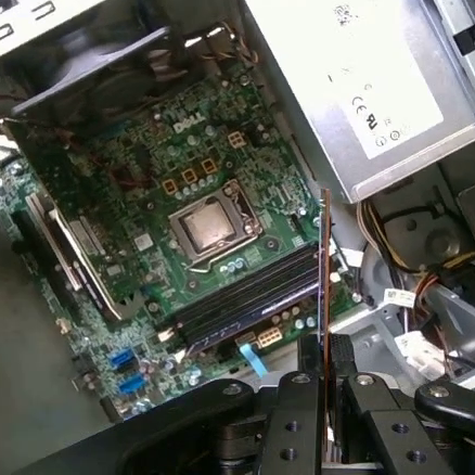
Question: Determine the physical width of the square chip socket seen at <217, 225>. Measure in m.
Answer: 0.068 m

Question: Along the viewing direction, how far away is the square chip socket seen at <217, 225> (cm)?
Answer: 35.7 cm

